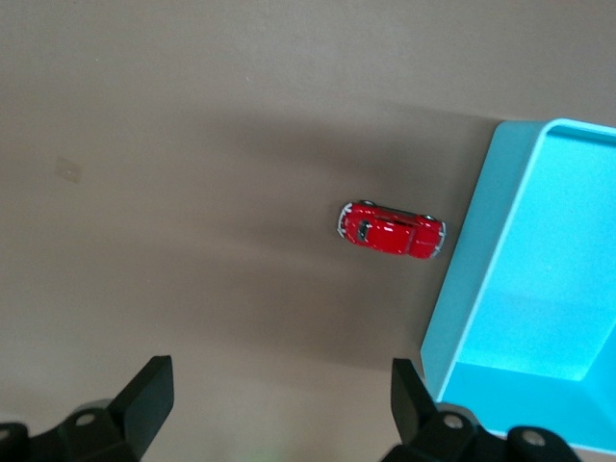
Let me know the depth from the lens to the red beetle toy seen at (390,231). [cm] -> 38 cm
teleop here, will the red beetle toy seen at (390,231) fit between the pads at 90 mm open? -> Yes
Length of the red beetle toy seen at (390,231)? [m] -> 0.12 m
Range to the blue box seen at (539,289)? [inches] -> 17 in
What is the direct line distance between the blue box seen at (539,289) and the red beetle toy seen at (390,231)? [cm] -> 21 cm
